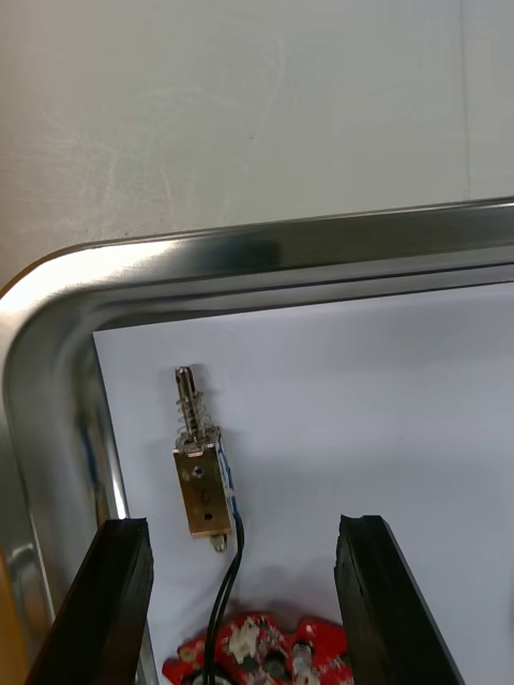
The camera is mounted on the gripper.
- How far away does the point at [216, 258] sit from the point where this was shot? A rough figure will do.
- I'd say 102 millimeters.
- If I'm looking through this camera, how far away is the point at [393, 610]? A rough figure will do.
- 74 millimeters or so.
- How far from the camera would you say the point at [467, 150] is? A rough figure will do.
- I'd estimate 132 millimeters.
- Looking at this photo, what's the depth of the point at [290, 376]? A rough figure will do.
- I'd estimate 139 millimeters.
